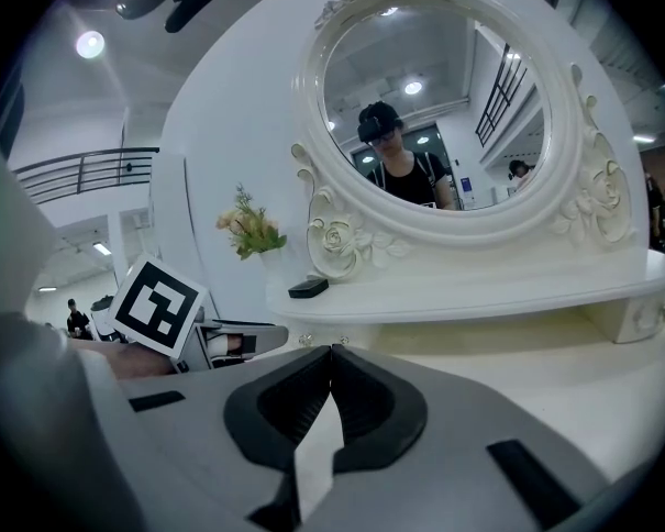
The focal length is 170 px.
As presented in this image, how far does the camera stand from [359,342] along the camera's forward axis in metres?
0.24

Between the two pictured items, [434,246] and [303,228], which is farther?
[303,228]

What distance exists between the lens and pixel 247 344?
157 mm

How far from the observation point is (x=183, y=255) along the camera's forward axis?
878 millimetres

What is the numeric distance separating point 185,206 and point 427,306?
1410mm

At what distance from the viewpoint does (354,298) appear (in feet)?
0.85

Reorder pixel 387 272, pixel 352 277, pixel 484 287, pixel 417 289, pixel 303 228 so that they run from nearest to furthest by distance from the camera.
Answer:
pixel 484 287 < pixel 417 289 < pixel 387 272 < pixel 352 277 < pixel 303 228

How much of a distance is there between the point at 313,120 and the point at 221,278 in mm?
873

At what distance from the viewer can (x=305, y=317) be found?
236mm

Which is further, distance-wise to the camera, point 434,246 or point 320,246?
point 320,246

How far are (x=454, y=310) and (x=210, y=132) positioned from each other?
1.11 metres

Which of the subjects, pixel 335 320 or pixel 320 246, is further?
pixel 320 246

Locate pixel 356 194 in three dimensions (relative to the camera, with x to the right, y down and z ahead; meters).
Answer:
(0.041, -0.123, 0.268)

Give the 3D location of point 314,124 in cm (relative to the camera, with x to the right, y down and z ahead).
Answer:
(-3.5, -28.6, 27.5)

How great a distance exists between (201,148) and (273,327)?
1083mm

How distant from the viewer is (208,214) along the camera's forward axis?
0.73 m

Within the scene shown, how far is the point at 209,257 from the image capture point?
85.6 centimetres

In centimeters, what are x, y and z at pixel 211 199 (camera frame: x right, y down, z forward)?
(-59.5, -32.6, 67.8)

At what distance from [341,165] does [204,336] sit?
1.028 ft

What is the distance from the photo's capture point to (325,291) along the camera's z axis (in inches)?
12.71

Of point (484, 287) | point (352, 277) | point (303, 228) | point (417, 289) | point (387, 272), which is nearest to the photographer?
point (484, 287)

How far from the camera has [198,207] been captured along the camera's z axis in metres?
0.81

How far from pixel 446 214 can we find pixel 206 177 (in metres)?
1.02
